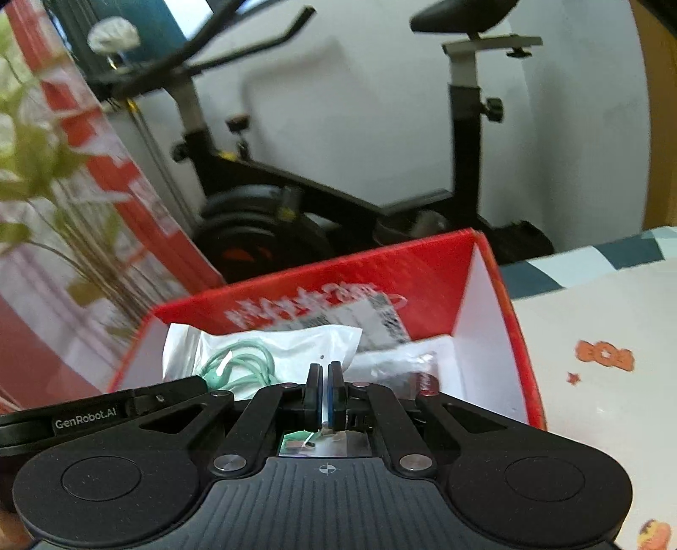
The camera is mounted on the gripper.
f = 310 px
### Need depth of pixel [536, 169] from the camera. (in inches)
around 30.0 in

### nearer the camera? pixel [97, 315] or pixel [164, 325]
pixel [164, 325]

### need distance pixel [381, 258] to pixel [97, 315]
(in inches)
around 19.9 in

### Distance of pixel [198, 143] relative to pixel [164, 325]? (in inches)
around 21.4 in

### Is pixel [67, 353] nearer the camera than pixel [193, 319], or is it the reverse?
pixel [193, 319]

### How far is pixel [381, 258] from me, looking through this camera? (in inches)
around 8.2 in

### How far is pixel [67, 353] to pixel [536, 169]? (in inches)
around 49.2 in

